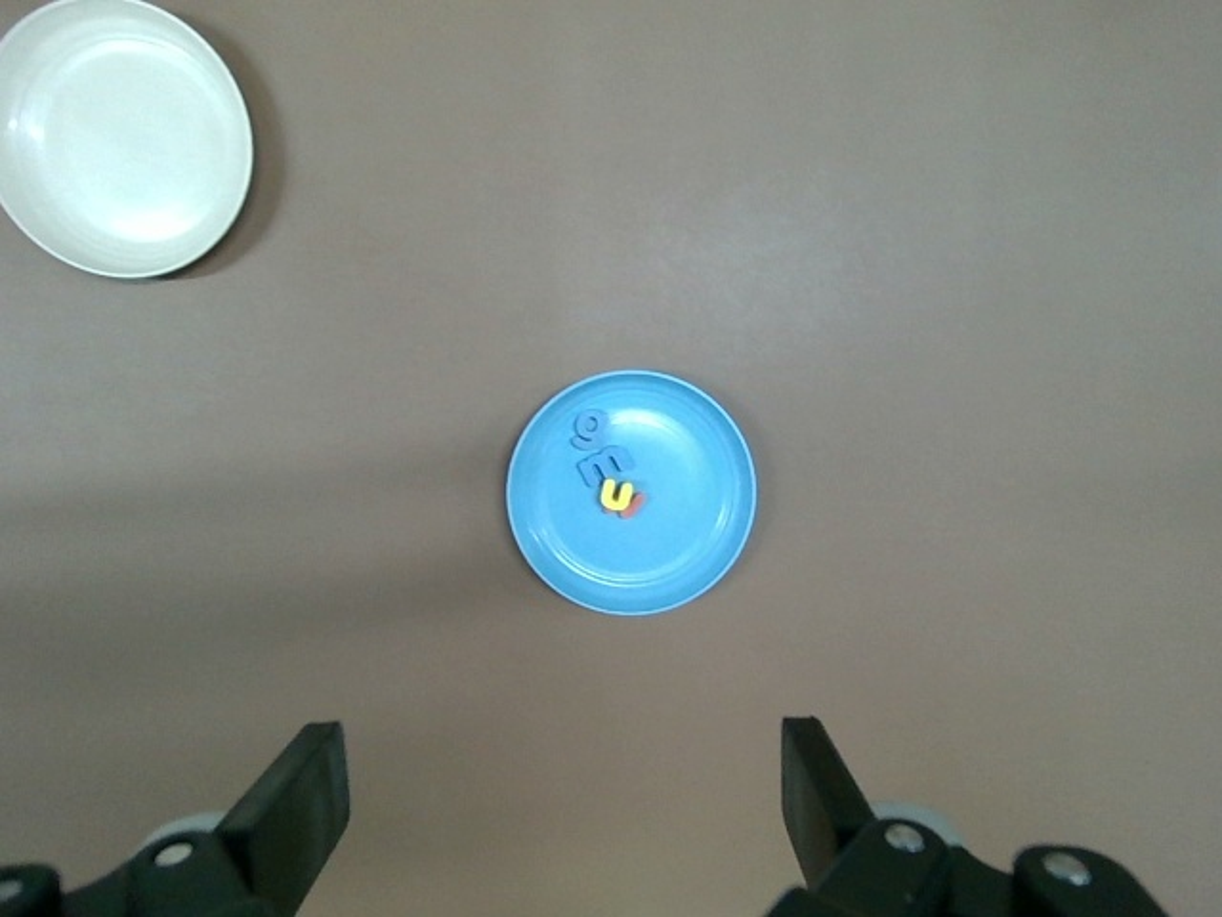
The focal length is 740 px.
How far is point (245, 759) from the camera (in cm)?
64.0
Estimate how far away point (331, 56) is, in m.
0.56
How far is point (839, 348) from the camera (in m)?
0.60
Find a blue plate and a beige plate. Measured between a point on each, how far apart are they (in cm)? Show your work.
Blue plate: at (663, 558), depth ≈ 61.2 cm
Beige plate: at (77, 213), depth ≈ 56.5 cm
Gap across the image ≈ 53.1 cm
Depth gap = 61.2 − 56.5 = 4.7 cm
Straight-line distance = √(gap across the image² + depth gap²) = √(53.1² + 4.7²) = 53.3 cm
